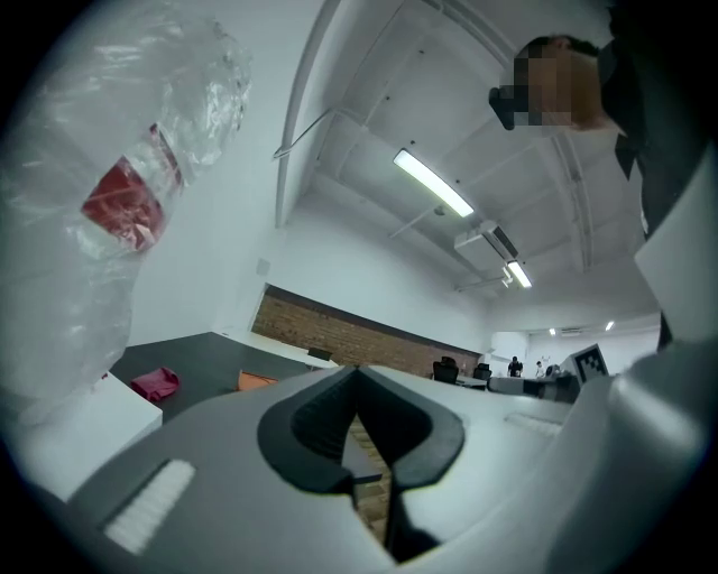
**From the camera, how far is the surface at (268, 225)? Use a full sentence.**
The surface at (268, 225) appears at a camera distance of 1.62 m.

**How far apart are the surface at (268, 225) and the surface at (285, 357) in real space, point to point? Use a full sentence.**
Measured point to point, the surface at (268, 225) and the surface at (285, 357) are 1.32 m apart.

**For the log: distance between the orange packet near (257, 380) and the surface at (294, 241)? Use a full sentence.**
The estimated distance from the surface at (294, 241) to the orange packet near (257, 380) is 2.06 m.

